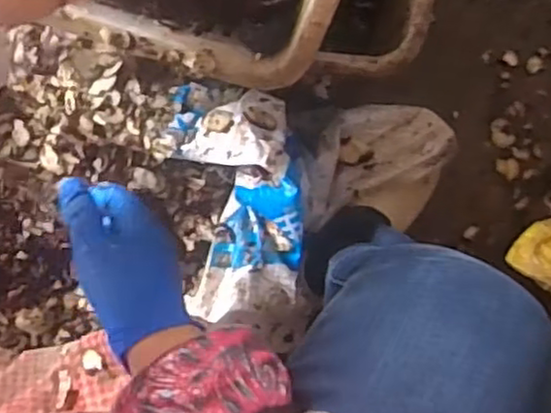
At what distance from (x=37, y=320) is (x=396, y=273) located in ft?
1.492

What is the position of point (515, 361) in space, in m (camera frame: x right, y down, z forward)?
(0.131, 0.084, 0.360)

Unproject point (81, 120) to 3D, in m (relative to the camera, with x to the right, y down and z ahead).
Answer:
(-0.181, -0.080, 0.639)

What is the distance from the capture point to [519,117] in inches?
33.03

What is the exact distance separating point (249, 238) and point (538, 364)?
32.6cm

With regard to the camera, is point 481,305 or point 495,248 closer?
point 481,305

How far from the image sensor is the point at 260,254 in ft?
2.027

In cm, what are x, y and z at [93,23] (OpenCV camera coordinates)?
(-12.4, -12.5, 46.6)

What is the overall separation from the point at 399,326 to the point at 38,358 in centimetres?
38.4

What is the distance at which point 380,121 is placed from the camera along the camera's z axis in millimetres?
719

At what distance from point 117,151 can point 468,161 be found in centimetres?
43.0

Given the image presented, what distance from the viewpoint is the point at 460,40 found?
2.734 feet

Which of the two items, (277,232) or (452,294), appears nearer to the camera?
(452,294)

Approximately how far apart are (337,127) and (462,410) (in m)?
0.405

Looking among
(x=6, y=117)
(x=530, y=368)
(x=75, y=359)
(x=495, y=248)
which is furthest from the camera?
(x=495, y=248)

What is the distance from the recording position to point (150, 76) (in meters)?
0.630

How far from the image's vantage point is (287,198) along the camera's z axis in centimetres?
60.5

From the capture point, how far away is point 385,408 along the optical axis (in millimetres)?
373

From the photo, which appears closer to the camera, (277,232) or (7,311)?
(277,232)

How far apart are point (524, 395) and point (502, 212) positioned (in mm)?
502

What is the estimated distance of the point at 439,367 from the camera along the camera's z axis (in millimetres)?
367

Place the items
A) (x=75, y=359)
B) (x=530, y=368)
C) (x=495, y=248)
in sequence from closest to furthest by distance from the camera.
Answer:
(x=530, y=368) < (x=75, y=359) < (x=495, y=248)

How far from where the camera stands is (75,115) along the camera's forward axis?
2.112 ft
